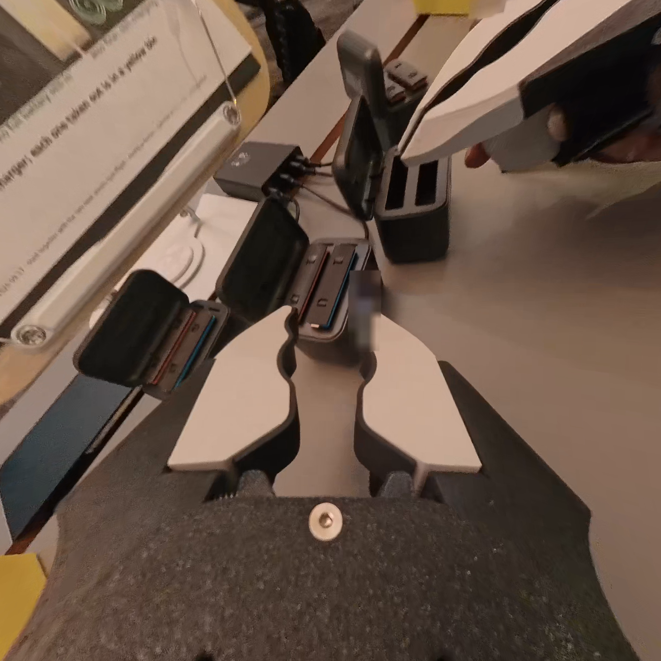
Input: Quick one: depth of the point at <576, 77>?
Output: 9.9 cm
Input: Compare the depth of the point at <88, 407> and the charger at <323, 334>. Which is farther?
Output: the point at <88, 407>
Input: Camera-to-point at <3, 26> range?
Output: 14.8 cm
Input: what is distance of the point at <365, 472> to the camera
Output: 16.4 cm
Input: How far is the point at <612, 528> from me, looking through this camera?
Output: 12.0 cm
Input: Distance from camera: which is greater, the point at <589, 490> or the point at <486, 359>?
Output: the point at <486, 359>
